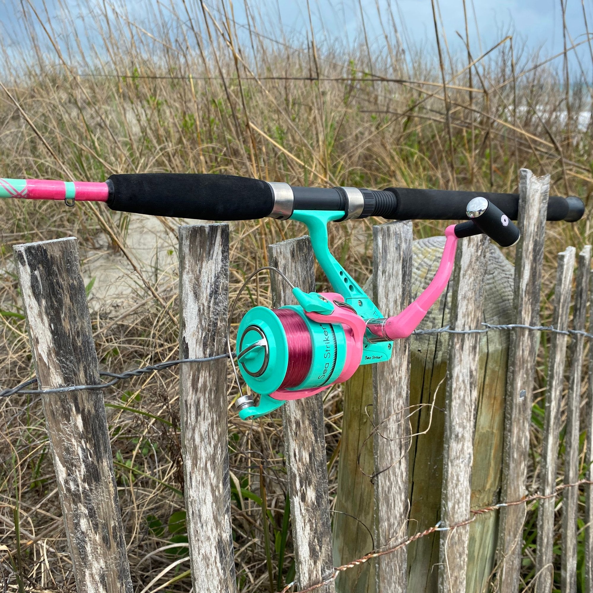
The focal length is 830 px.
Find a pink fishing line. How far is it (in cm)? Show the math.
Pixel: (296, 347)
Edge pixels: (292, 310), (299, 384)
Apparent size = √((299 − 292)² + (384 − 310)²) = 74 px
Physical size ≈ 4.8 cm
Distance from the camera = focal length × physical size ÷ apparent size = 830 × 4.8 ÷ 74 = 53.8 cm
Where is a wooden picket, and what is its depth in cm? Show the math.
Pixel: (520, 373)
Edge pixels: (505, 590), (532, 175)
Apparent size = √((532 − 505)² + (590 − 175)²) = 416 px
Physical size ≈ 38.9 cm
Distance from the camera = focal length × physical size ÷ apparent size = 830 × 38.9 ÷ 416 = 77.6 cm
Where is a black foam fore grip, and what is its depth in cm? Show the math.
Pixel: (191, 195)
Edge pixels: (113, 192), (272, 200)
Apparent size = √((272 − 113)² + (200 − 192)²) = 159 px
Physical size ≈ 10.0 cm
Distance from the camera = focal length × physical size ÷ apparent size = 830 × 10.0 ÷ 159 = 52.2 cm
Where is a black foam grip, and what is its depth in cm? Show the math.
Pixel: (461, 199)
Edge pixels: (383, 214), (582, 207)
Apparent size = √((582 − 383)² + (214 − 207)²) = 199 px
Physical size ≈ 15.7 cm
Distance from the camera = focal length × physical size ÷ apparent size = 830 × 15.7 ÷ 199 = 65.5 cm
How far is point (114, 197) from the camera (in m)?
0.489
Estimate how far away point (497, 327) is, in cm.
74.4
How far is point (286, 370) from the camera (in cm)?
52.4
